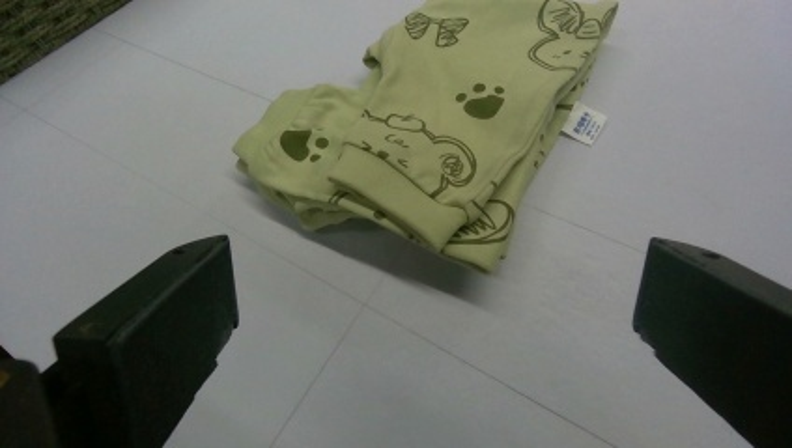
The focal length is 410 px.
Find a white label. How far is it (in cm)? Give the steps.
Pixel: (585, 124)
Edges: (571, 118), (599, 132)
Apparent span = √((599 − 571)² + (132 − 118)²) = 31 px
Real span ≈ 1.9 cm
Distance from the camera = focal length × real span / apparent span = 410 × 1.9 / 31 = 25.1 cm
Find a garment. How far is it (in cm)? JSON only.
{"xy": [439, 120], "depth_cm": 22.7}
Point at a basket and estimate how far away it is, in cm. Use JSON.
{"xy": [36, 28], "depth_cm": 31.7}
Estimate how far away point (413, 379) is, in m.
0.18
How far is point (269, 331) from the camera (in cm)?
19.6
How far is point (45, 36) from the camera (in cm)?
32.3
